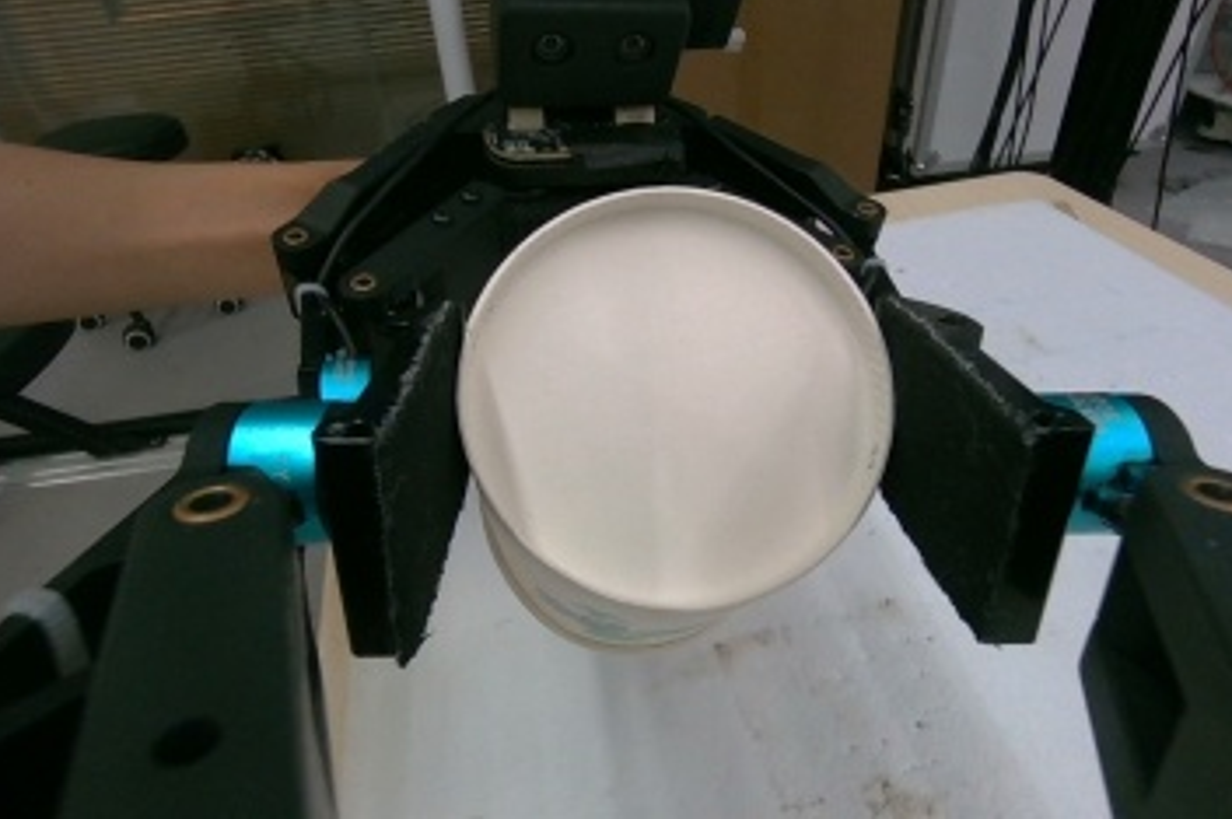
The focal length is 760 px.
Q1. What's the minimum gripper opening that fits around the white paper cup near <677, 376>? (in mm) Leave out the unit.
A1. 54

